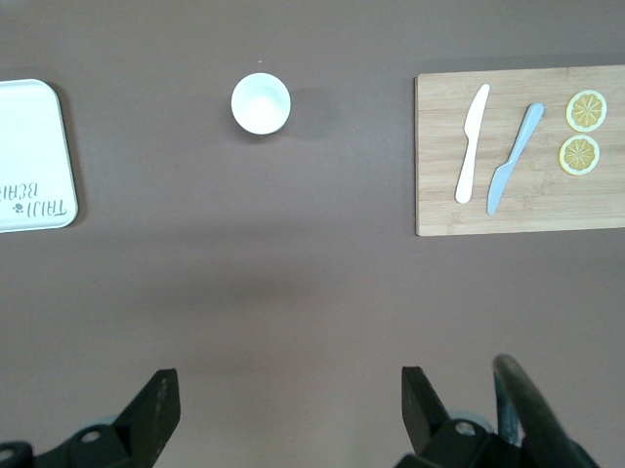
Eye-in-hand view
The camera sees pixel [229, 190] at a depth of 580mm.
Pixel [378, 246] has a depth from the camera of 591mm.
The range from the camera to pixel [437, 261] is 594mm.
